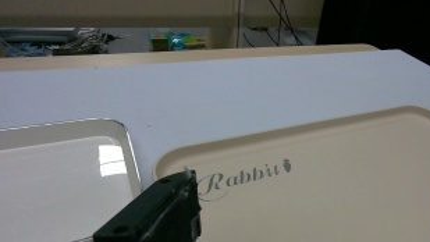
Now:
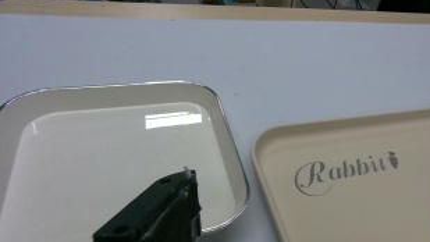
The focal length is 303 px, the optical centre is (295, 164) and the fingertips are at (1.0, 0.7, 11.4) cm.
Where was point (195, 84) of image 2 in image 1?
[105, 119]
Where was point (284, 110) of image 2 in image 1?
[191, 134]
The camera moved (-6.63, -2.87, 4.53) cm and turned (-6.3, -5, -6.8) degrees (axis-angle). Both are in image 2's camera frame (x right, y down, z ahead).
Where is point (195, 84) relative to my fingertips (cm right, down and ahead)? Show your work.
In image 1: (105, 119)
Lens distortion: small
Without the rotation = (105, 119) rotated by (6.3, 5, 6.8) degrees = (144, 67)
Disparity in x = 144 - 195 = -51 px
Pixels from centre = 144 - 295 = -151 px
Depth = (focal length * move right - pixels from centre * move ahead) / disparity = (303 * (-6.63) - (-151) * 4.53) / (-51) = (-2008.89 - (-684.03)) / (-51) = -1324.86 / (-51) = 26.0 cm
Right of the camera = (x - centre x) * depth / focal length = (195 - 295) * 26.0 / 303 = -8.6 cm
Down from the camera = (y - centre y) * depth / focal length = (84 - 164) * 26.0 / 303 = -6.9 cm
Offset = (right, down, depth) - fingertips = (-8.6, -6.9, 26.0) - (1.0, 0.7, 11.4) = (-9.6, -7.6, 14.6) cm
Would the fingertips close on that exact spot? no
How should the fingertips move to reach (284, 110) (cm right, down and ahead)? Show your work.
In image 1: (191, 134)
Lens distortion: small
Without the rotation = (191, 134) rotated by (6.3, 5, 6.8) degrees = (224, 91)
Disparity in x = 224 - 284 = -60 px
Pixels from centre = 224 - 295 = -71 px
Depth = (focal length * move right - pixels from centre * move ahead) / disparity = (303 * (-6.63) - (-71) * 4.53) / (-60) = (-2008.89 - (-321.63)) / (-60) = -1687.26 / (-60) = 28.1 cm
Right of the camera = (x - centre x) * depth / focal length = (284 - 295) * 28.1 / 303 = -1.0 cm
Down from the camera = (y - centre y) * depth / focal length = (110 - 164) * 28.1 / 303 = -5.0 cm
Offset = (right, down, depth) - fingertips = (-1.0, -5.0, 28.1) - (1.0, 0.7, 11.4) = (-2.0, -5.7, 16.7) cm
Would the fingertips close on that exact spot? no
